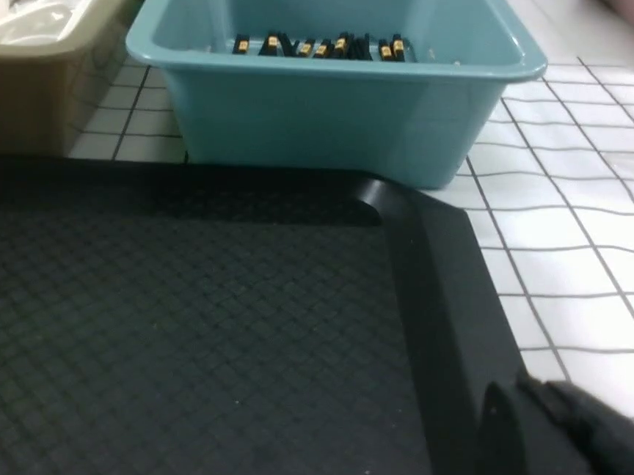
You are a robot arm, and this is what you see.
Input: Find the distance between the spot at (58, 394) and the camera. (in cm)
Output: Close to 27 cm.
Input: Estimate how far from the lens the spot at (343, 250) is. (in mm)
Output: The spot at (343, 250) sits about 362 mm away.
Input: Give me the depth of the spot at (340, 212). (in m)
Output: It's roughly 0.39 m from the lens.
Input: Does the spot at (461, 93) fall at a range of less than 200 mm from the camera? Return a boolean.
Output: False
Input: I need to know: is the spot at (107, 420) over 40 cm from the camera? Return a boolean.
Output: False
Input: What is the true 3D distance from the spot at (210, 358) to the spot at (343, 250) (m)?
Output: They're about 0.10 m apart.
